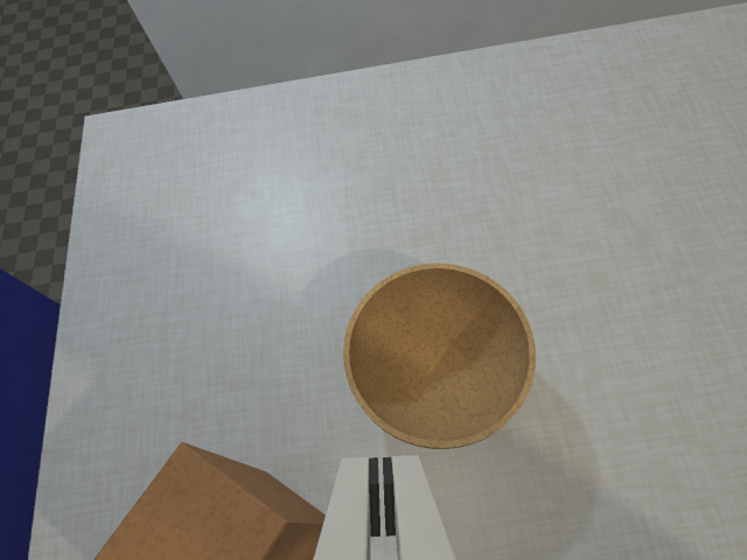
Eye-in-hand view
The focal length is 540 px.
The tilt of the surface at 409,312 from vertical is 34°.
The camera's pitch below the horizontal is 65°.
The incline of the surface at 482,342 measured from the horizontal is 49°.
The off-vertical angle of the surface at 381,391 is 36°.
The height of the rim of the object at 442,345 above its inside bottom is 5.3 centimetres.
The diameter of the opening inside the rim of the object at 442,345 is 9.7 centimetres.
